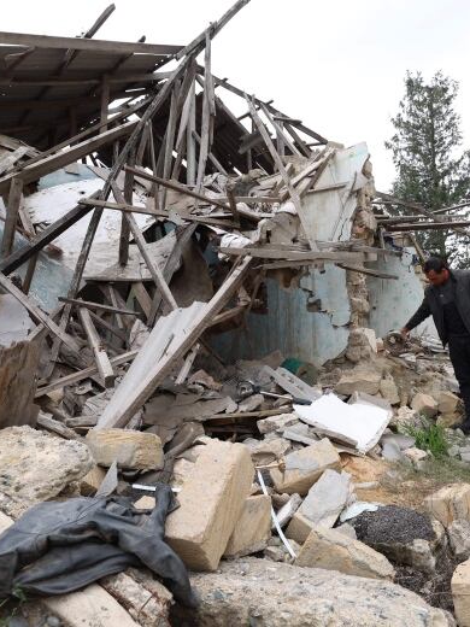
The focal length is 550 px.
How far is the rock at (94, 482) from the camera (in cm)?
299.7
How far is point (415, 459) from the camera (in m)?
4.422
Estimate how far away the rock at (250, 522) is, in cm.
269.3
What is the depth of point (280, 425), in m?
4.805
